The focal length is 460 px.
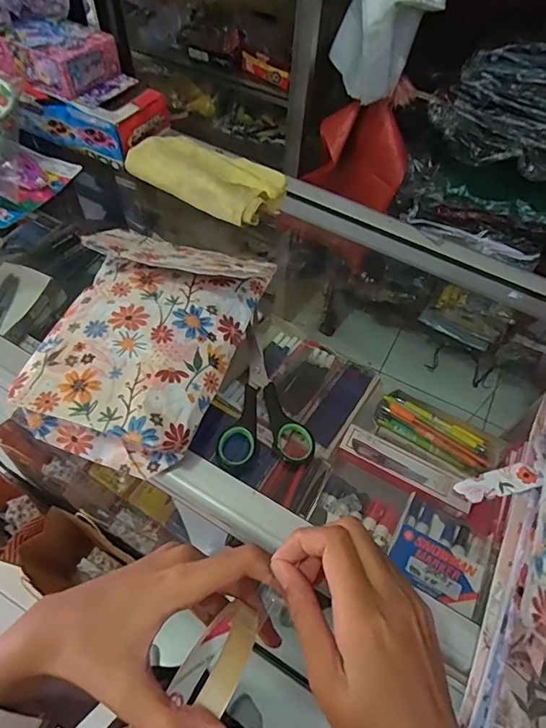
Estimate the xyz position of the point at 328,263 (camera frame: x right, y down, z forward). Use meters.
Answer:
(0.180, -0.325, 1.486)

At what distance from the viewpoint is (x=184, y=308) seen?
366 mm

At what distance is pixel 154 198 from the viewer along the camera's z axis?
1.456 meters

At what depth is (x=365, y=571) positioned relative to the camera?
0.719 ft

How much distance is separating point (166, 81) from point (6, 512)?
1.422 meters

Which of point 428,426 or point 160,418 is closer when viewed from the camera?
point 160,418

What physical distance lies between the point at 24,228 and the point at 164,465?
0.632m

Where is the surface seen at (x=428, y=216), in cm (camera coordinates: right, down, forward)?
(40.8, -38.8, 119.9)

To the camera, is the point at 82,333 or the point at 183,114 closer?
the point at 82,333

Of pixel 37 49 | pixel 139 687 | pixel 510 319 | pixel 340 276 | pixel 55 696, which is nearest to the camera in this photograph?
pixel 139 687

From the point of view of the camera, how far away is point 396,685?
19.6cm

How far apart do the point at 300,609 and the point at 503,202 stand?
1.126 meters

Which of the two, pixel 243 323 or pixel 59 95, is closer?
pixel 243 323

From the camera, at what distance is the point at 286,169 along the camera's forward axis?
1.198 metres

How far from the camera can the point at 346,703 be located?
202 millimetres

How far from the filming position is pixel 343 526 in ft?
0.789

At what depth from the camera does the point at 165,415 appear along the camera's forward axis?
31.5 centimetres

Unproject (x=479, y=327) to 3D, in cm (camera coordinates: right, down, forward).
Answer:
(63.8, -11.3, 141.0)

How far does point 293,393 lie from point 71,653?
420mm

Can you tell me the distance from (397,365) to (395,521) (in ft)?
4.134

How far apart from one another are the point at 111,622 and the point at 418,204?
119.4 centimetres

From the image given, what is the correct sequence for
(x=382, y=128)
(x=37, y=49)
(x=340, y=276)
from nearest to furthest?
(x=37, y=49) < (x=382, y=128) < (x=340, y=276)

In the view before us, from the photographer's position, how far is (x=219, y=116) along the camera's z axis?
145.7cm
